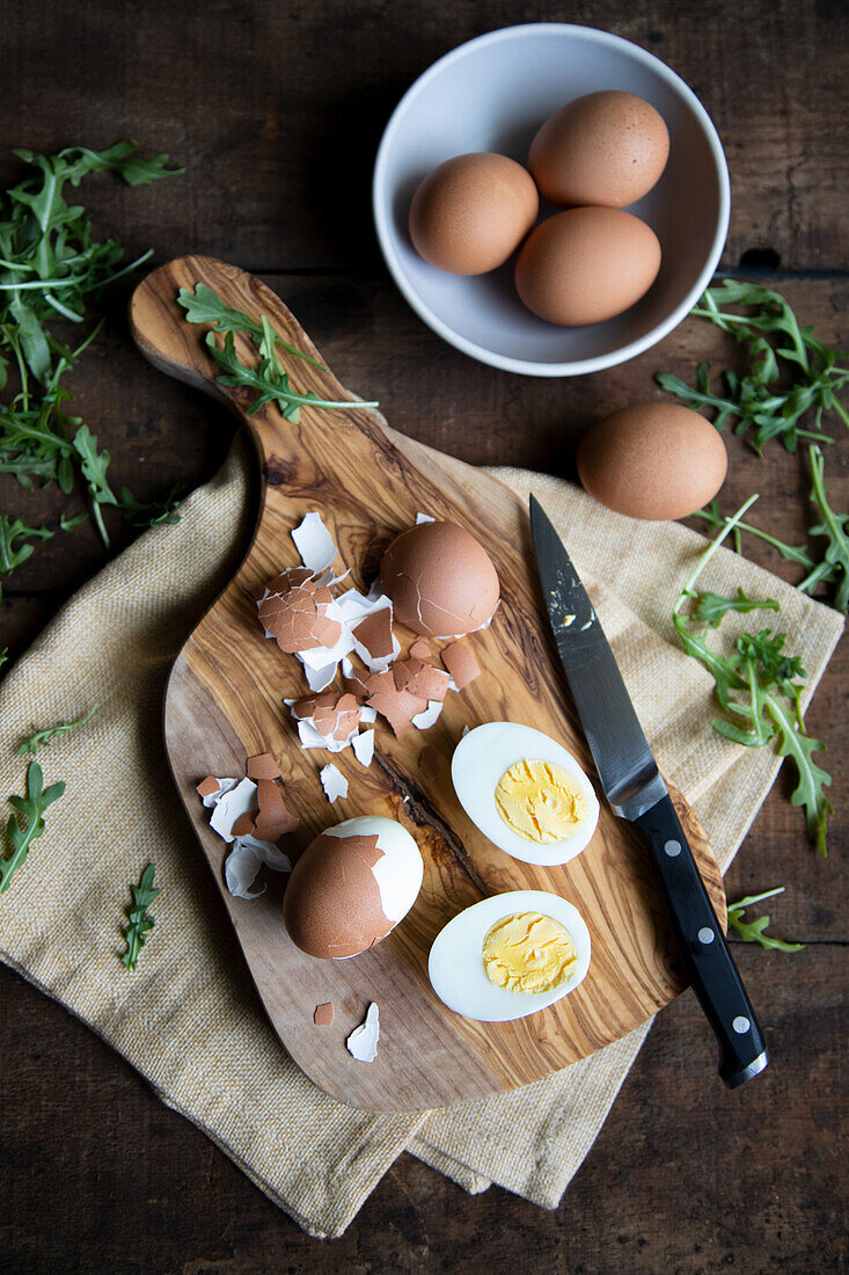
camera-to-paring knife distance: 38 centimetres
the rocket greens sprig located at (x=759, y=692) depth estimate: 41 centimetres
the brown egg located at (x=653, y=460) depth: 39 centimetres
